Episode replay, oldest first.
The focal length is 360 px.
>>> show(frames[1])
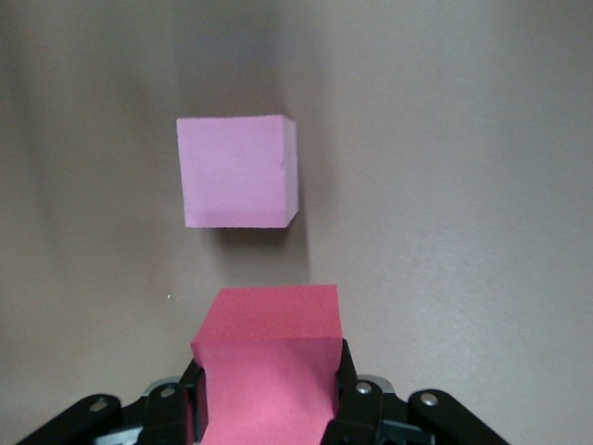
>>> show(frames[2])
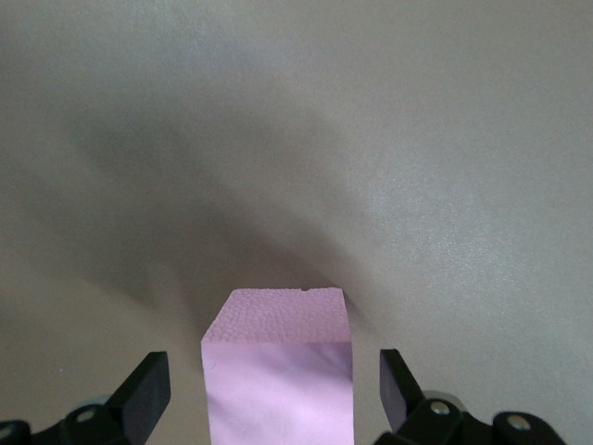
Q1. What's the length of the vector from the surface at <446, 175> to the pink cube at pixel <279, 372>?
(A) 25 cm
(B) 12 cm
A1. B

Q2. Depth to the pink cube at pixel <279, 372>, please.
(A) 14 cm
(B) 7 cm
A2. A

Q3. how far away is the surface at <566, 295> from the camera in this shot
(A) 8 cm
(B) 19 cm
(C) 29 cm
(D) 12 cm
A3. B

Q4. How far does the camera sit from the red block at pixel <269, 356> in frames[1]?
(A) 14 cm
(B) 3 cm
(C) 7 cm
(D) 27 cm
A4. A

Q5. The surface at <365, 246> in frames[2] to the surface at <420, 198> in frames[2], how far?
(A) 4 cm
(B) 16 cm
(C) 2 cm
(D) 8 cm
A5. A

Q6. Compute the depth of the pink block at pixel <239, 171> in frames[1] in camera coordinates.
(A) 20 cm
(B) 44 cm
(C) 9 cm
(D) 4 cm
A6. A

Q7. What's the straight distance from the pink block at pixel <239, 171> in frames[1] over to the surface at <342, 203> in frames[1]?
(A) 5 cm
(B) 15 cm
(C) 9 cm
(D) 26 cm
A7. C

